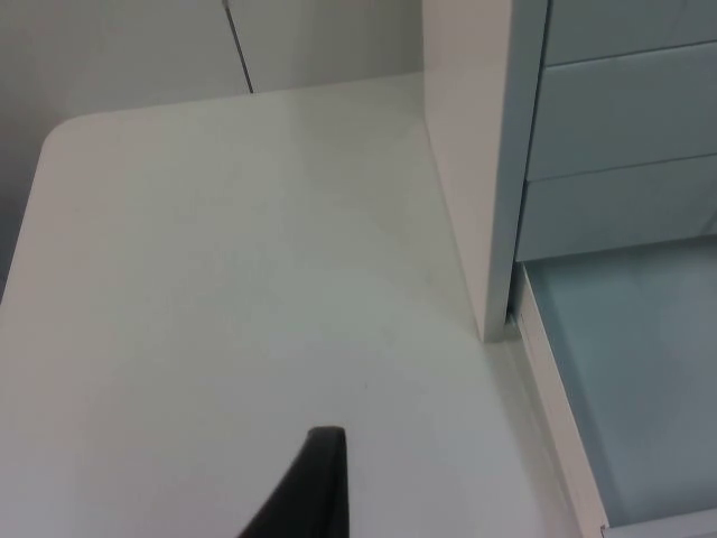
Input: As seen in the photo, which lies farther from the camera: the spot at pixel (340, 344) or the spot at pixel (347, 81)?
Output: the spot at pixel (347, 81)
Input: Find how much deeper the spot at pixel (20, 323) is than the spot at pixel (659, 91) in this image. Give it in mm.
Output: ~240 mm
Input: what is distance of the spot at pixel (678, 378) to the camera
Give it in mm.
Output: ~476 mm
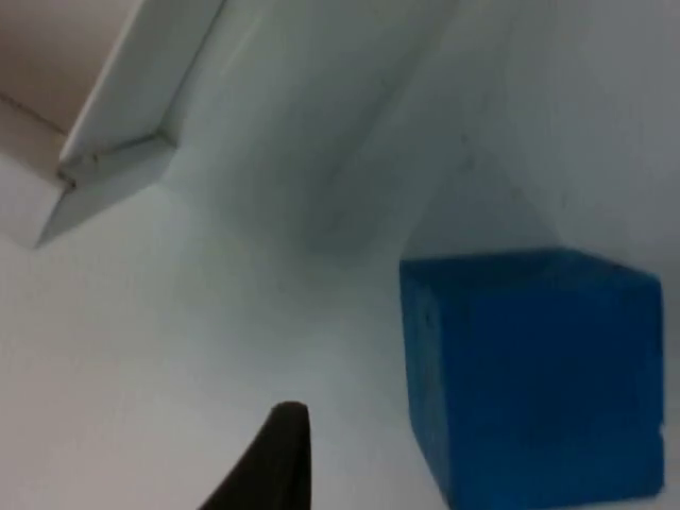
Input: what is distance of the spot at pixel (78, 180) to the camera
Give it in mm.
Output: ~112 mm
